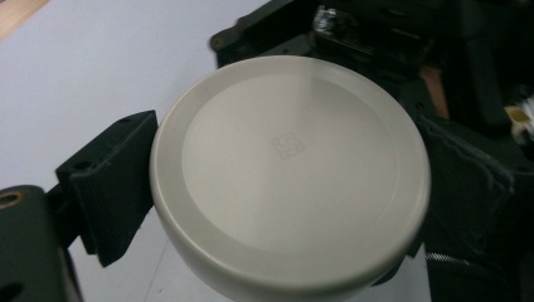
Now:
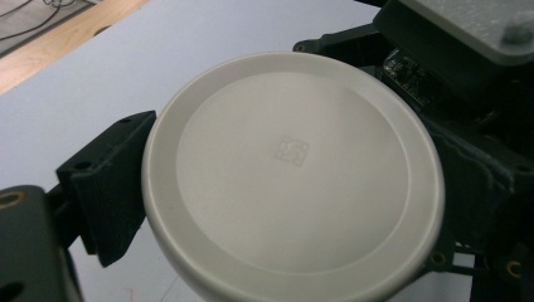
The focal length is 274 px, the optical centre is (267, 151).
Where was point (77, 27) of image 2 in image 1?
out of view
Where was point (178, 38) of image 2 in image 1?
[76, 54]
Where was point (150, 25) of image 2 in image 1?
[37, 46]
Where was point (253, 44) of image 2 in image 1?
[163, 44]
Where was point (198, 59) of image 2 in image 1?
[106, 71]
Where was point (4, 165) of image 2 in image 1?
out of view
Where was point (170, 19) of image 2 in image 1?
[61, 35]
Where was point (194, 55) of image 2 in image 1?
[100, 68]
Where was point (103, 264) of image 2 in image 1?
on the gripper
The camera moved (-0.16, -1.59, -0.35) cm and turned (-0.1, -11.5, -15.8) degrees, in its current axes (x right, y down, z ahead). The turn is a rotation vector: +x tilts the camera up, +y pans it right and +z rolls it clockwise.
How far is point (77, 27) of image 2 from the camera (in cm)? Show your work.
Match in image 1: out of view, so can't triangulate
Estimated depth ~ 42.1 cm
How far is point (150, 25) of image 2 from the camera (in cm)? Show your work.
Match in image 1: (37, 46)
Lens distortion: small
Corrected for the turn = (37, 46) rotated by (0.1, 11.5, 15.8) degrees = (148, 13)
Parallax in y = 13 - 25 = -12 px
Pixels from centre = 13 - 151 = -138 px
Depth = (focal length * move down - pixels from centre * move ahead) / parallax = (274 * (-1.59) - (-138) * (-0.35)) / (-12) = (-435.66 - 48.3) / (-12) = -483.96 / (-12) = 40.3 cm
